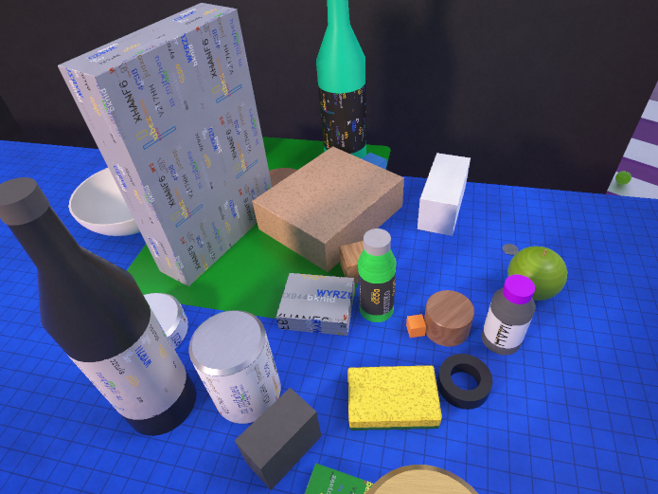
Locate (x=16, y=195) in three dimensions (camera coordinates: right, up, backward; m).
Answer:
(-0.203, 0.033, -0.298)

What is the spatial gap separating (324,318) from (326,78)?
0.367m

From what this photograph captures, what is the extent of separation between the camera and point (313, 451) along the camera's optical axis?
464 millimetres

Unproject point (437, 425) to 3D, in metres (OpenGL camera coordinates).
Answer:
(0.112, -0.183, -0.464)

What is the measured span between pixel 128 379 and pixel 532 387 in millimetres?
415

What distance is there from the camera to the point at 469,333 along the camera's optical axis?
54.0 centimetres

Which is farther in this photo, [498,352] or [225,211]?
[225,211]

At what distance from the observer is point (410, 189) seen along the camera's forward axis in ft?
2.472

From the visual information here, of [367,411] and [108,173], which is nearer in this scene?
[367,411]

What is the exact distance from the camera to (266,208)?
652 millimetres

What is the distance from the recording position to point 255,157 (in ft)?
2.158

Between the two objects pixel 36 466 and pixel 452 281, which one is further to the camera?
pixel 452 281

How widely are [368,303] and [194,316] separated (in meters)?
0.231

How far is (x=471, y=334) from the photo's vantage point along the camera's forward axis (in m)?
0.548

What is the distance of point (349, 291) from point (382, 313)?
5.0 cm

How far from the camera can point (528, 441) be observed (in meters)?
0.455

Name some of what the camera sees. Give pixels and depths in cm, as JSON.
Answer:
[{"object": "bottle", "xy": [509, 316], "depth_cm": 47.7}, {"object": "cylinder", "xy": [448, 318], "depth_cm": 52.0}, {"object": "box", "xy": [329, 205], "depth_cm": 64.7}, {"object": "sponge", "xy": [393, 398], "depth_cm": 47.2}]

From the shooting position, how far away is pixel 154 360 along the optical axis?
1.387 feet
